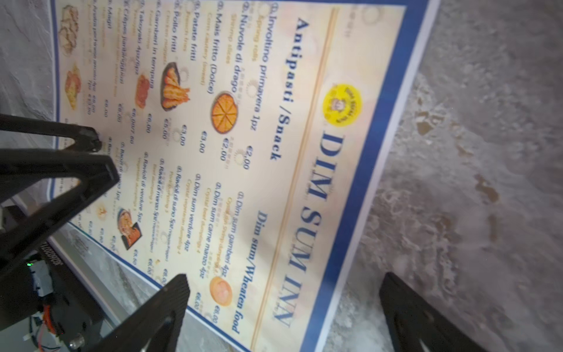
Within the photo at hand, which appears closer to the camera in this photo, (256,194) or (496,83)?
(496,83)

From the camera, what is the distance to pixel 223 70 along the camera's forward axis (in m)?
0.120

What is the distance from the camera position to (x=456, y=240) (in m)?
0.086

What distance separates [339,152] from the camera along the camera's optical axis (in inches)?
3.94

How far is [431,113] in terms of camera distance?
85 millimetres

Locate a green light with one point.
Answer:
(29,264)

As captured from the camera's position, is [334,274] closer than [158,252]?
Yes

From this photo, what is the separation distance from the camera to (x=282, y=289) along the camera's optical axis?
0.120 metres

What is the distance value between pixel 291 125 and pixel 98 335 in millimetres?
282

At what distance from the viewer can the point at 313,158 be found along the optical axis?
4.15 inches

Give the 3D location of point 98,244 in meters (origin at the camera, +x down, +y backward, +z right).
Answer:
(0.065, -0.191, -0.178)

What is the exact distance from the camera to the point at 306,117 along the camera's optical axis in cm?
10.5

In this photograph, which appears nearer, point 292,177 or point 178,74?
point 292,177

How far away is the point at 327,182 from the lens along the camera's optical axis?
0.341ft

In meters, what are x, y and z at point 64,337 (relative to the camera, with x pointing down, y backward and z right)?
(0.163, -0.209, -0.230)

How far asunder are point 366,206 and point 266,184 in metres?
0.055

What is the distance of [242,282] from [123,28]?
195 millimetres

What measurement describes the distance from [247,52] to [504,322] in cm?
16.9
